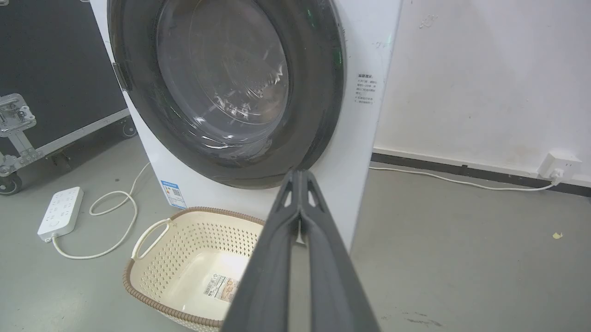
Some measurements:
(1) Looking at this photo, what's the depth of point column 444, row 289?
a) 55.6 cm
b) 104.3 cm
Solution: a)
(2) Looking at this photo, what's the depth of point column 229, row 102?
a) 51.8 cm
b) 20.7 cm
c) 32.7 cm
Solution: a)
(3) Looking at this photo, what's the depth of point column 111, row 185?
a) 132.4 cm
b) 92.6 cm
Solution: b)
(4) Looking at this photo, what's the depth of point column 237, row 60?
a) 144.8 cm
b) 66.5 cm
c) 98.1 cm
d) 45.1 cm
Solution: d)
